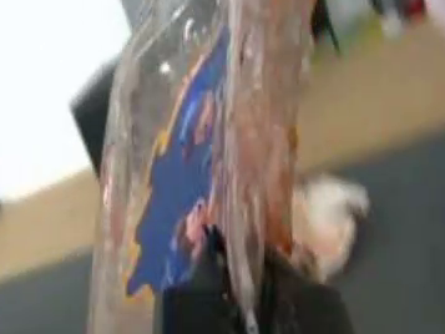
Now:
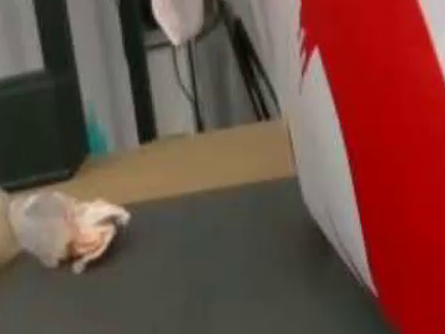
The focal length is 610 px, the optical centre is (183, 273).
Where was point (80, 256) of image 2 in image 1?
[319, 261]
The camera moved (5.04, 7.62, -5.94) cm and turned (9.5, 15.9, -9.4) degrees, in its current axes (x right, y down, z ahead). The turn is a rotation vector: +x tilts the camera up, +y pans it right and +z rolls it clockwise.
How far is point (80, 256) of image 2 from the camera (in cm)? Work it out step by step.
Same point in image 1: (319, 261)
Lens distortion: small
Corrected for the turn = (319, 261) rotated by (-9.5, -15.9, 9.4) degrees = (140, 371)
Parallax in y = 371 - 256 = 115 px
Pixels from centre = 371 - 273 = 98 px
Depth = (focal length · move down - pixels from centre · move ahead) / parallax = (610 · 7.62 - 98 · (-5.94)) / 115 = (4648.2 - (-582.12)) / 115 = 5230.32 / 115 = 45.5 cm
